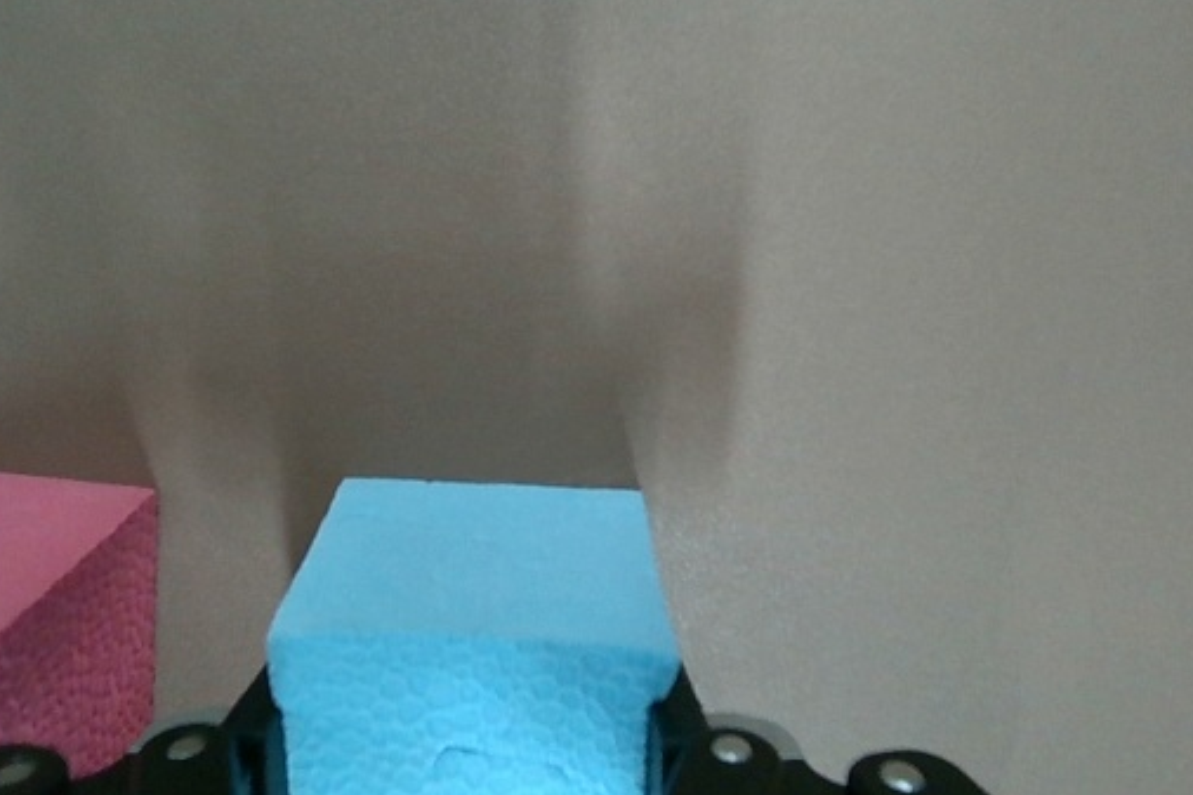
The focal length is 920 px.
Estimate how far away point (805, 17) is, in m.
0.164
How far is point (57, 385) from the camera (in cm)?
17.5
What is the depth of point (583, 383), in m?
0.177
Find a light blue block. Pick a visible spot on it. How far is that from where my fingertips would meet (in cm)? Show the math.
Where the fingertips would meet: at (480, 700), depth ~ 16.4 cm
Light blue block: at (475, 649), depth ~ 12.1 cm
Forward = object depth - fingertip depth = 12.1 - 16.4 = -4.3 cm
Right of the fingertips ~ 0.2 cm
Down from the fingertips ~ -2.3 cm
Distance = sqrt(forward**2 + right**2 + down**2) = sqrt((-4.3)**2 + 0.2**2 + (-2.3)**2) = 4.9 cm
